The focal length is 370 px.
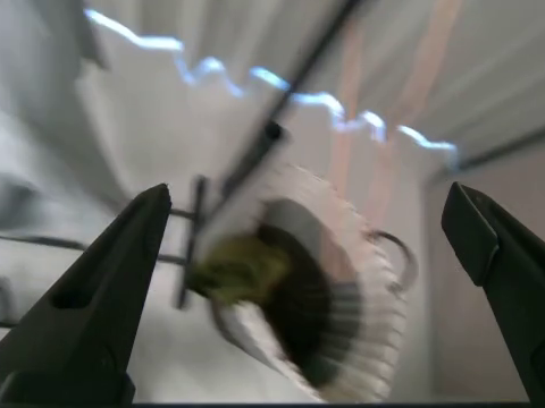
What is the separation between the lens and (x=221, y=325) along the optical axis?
1009mm

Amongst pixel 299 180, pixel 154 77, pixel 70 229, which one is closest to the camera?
pixel 299 180

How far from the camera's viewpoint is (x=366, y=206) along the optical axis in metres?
1.387

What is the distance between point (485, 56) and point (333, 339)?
2.893 ft

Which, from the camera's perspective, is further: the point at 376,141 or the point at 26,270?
the point at 376,141

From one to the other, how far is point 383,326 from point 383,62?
0.791 m

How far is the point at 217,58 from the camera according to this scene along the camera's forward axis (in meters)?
1.258

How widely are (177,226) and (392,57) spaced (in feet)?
2.706

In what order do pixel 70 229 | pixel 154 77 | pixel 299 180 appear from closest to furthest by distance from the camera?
pixel 299 180, pixel 70 229, pixel 154 77

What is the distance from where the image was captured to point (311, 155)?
136.4 centimetres

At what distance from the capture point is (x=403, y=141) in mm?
1525

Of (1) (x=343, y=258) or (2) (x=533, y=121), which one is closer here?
(1) (x=343, y=258)

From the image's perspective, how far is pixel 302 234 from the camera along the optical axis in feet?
3.364

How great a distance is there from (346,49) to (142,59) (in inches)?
26.62

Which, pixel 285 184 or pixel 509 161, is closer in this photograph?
pixel 285 184

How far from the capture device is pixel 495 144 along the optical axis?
136.6 cm

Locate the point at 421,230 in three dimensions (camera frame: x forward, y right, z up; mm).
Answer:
(1433, 590, -105)

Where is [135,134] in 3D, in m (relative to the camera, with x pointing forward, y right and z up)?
(1.155, -0.430, 0.220)

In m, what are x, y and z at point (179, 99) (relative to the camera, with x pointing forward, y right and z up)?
(1.242, -0.313, 0.356)

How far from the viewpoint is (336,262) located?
96.0 centimetres

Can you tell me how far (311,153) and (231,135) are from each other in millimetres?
309

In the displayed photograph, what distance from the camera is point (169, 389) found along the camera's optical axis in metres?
0.994

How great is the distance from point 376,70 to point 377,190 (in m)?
0.460
